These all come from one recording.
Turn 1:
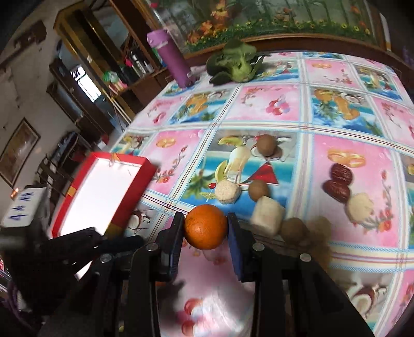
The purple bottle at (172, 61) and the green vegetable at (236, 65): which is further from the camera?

the purple bottle

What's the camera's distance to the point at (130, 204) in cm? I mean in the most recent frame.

20.6 centimeters

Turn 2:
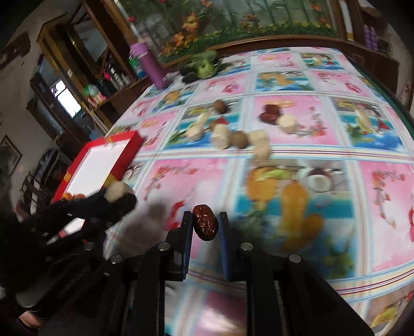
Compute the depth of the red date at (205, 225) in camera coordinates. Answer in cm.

10.8 centimeters

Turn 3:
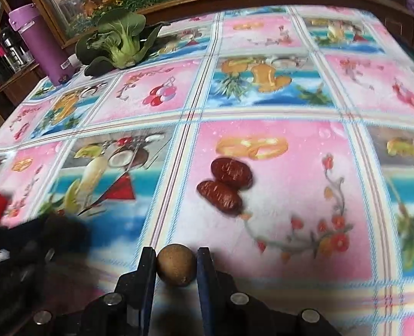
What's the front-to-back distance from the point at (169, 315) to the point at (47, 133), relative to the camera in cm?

16.8 centimeters

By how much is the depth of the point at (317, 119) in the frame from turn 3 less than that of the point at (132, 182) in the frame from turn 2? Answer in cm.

6.0 centimeters

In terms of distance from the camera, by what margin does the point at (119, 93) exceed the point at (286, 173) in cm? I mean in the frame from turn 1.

136.6 centimeters

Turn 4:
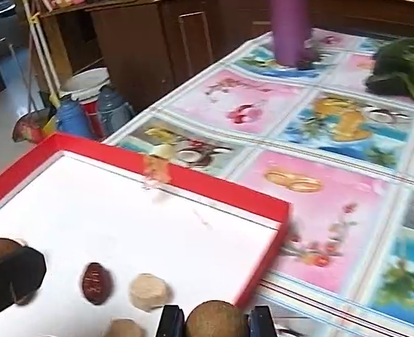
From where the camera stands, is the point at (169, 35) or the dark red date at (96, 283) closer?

the dark red date at (96, 283)

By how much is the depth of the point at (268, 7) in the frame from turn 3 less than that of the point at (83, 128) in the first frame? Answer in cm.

283.7 centimeters

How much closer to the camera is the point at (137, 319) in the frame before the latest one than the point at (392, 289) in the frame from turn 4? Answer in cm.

14.8 centimeters

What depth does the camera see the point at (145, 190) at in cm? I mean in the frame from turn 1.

22.6 centimeters

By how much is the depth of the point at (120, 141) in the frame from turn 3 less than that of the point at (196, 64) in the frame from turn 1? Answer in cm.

88.7 centimeters

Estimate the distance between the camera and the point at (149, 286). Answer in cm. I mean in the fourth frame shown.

22.0 centimeters

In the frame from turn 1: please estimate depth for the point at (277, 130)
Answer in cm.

18.6 centimeters

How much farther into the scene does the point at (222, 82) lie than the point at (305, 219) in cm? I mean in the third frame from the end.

23.4 centimeters

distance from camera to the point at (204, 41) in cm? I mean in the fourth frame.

148.0 centimeters

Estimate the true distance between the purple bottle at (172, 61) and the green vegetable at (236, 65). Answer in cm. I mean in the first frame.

21.2 centimeters

